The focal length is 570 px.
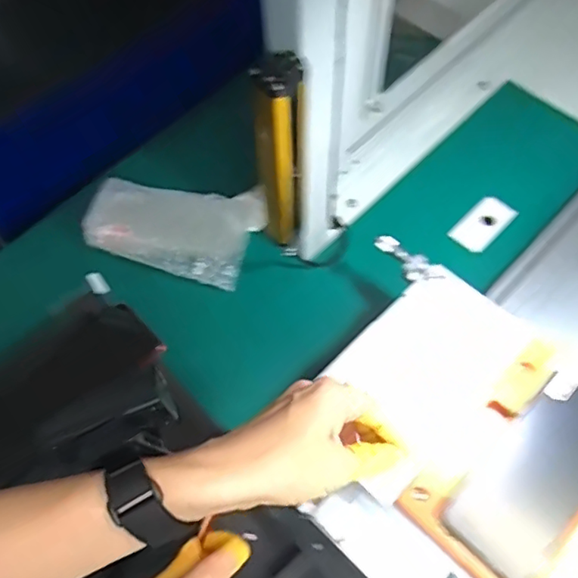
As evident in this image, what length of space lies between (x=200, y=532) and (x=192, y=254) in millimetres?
296

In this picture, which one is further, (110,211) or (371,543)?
(110,211)

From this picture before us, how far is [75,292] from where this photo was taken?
0.656 meters

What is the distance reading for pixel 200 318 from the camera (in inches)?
25.81

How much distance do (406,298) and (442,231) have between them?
0.595 feet

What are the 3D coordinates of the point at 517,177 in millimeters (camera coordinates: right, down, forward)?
(279, -136, 700)

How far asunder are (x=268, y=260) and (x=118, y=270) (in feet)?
0.569

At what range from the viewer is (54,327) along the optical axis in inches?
24.66

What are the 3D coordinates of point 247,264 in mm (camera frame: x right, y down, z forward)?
(-48, -28, 657)

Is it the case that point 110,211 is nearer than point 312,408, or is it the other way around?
point 312,408

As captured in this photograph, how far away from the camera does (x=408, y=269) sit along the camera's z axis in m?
0.536

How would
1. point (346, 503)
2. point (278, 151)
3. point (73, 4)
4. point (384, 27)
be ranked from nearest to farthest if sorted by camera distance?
point (278, 151) → point (346, 503) → point (384, 27) → point (73, 4)

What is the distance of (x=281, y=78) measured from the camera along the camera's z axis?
0.366 m

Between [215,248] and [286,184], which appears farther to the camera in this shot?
[215,248]

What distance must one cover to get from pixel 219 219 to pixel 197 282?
0.250 feet

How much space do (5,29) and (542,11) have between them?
837 mm

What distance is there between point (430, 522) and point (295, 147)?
0.296 metres

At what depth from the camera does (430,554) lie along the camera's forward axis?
0.452 meters

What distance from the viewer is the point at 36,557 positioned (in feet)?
0.971

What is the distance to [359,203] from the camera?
0.702m

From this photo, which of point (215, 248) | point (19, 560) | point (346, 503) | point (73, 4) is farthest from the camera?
point (73, 4)

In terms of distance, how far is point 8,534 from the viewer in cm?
28.5

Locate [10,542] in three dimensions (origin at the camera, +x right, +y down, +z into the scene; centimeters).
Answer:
(-13.9, 12.6, 28.6)
